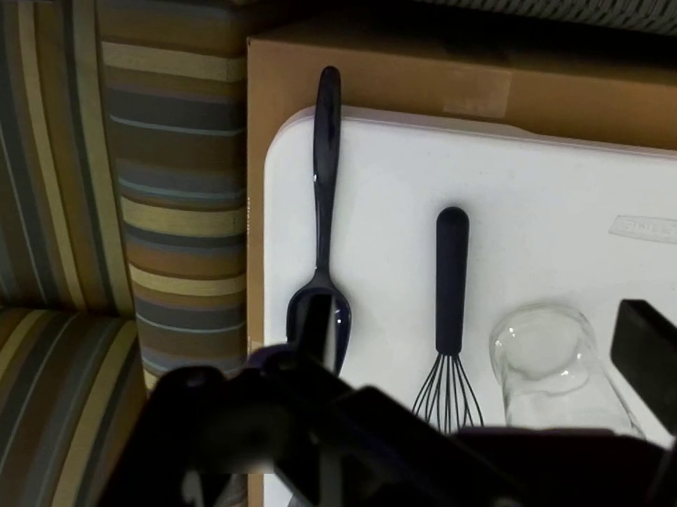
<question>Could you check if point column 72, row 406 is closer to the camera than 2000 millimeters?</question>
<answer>Yep</answer>
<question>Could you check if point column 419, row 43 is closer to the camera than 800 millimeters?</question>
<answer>Yep</answer>
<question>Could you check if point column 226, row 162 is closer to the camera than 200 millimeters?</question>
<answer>Nope</answer>
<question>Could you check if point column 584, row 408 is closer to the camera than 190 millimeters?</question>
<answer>Nope</answer>
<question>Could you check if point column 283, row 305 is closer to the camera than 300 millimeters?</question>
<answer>Nope</answer>
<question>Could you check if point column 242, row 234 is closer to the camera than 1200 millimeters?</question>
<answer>Yep</answer>
